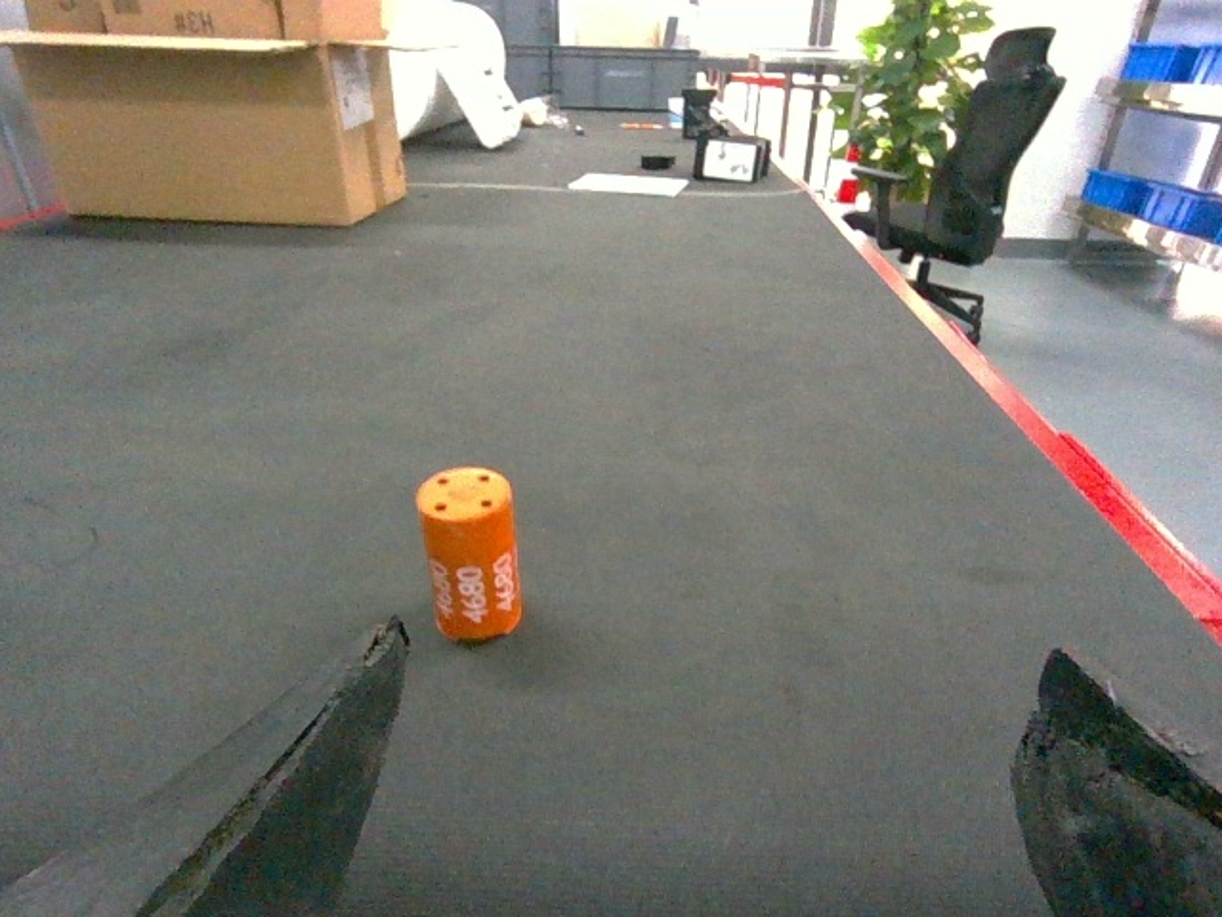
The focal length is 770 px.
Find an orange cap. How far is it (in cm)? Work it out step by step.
Position in the image: (468, 554)
Opposite edges: (459, 467), (487, 638)
Apparent size = sqrt((487 - 459)^2 + (638 - 467)^2) = 173 px
True size: about 8.8 cm
Depth = focal length * true size / apparent size = 770 * 8.8 / 173 = 39.2 cm
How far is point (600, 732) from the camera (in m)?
0.349
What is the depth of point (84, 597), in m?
0.419
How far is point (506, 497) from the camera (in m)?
0.368
